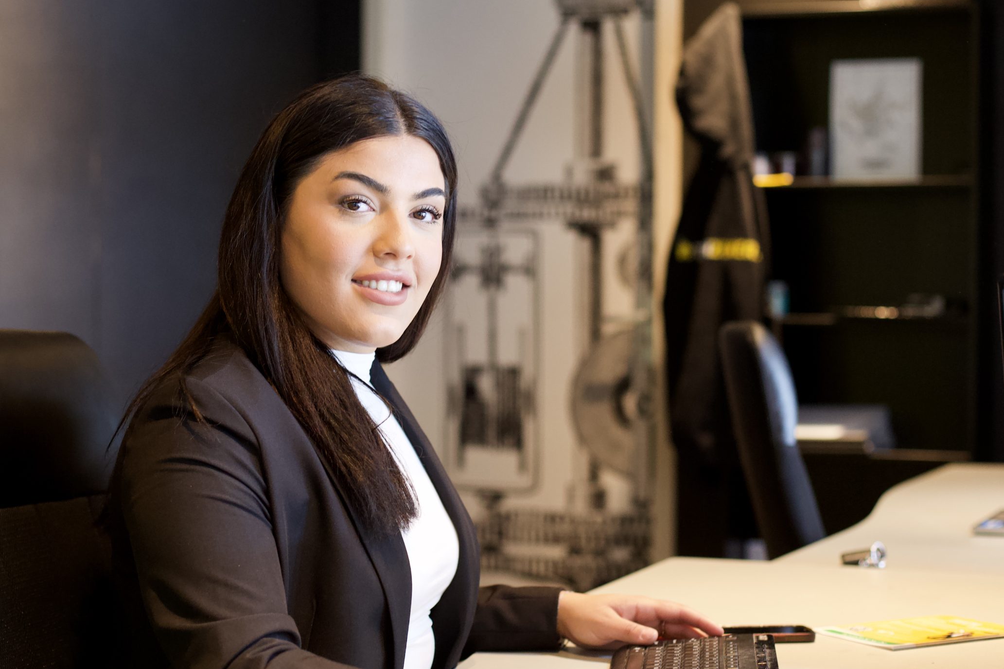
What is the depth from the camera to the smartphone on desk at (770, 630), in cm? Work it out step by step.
Opposite edges: (725, 634), (815, 632)
Real size parallel to the image plane ≈ 11.8 cm
Apparent size = √((815 − 725)² + (634 − 632)²) = 90 px
Focal length ≈ 1170 px
Depth = focal length × real size / apparent size = 1170 × 11.8 / 90 = 153.4 cm
